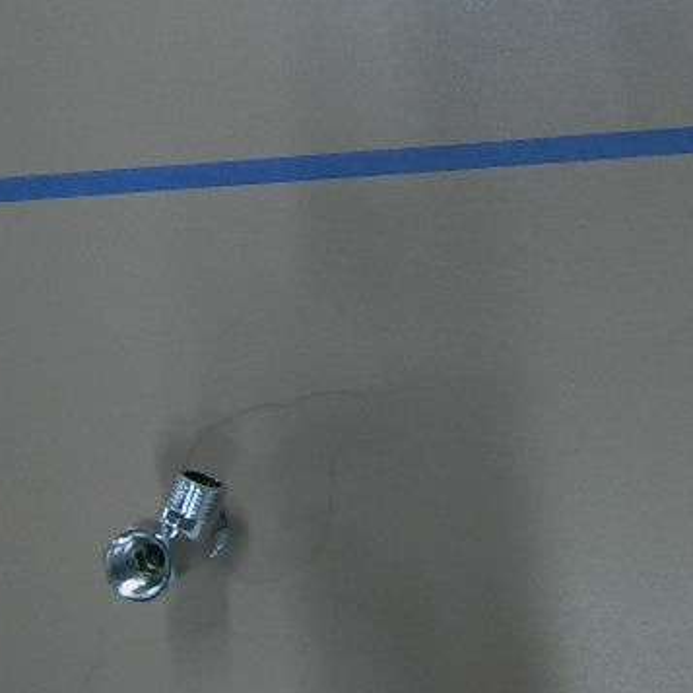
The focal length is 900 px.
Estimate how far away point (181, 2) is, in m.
0.366
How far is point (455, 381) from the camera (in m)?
0.352
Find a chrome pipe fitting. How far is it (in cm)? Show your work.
Pixel: (148, 556)
Edges: (118, 593), (223, 491)
Apparent size = √((223 − 118)² + (593 − 491)²) = 146 px
Real size ≈ 4.9 cm
Distance = focal length × real size / apparent size = 900 × 4.9 / 146 = 30.2 cm
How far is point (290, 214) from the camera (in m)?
0.360
